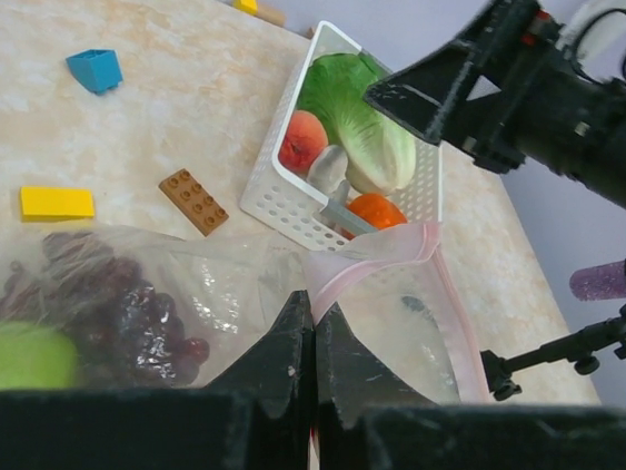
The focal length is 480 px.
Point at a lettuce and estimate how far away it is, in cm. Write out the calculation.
Pixel: (378, 144)
Opposite edges: (318, 58), (406, 185)
Size in the image = √((406 - 318)² + (185 - 58)²) = 155 px
Actual size ≈ 18.2 cm
Distance = focal length × actual size / size in the image = 480 × 18.2 / 155 = 56.4 cm
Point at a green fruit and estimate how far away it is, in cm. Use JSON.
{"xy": [11, 355], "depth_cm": 26.7}
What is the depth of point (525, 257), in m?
0.800
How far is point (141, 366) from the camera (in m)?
0.307
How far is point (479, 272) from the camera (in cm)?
69.5
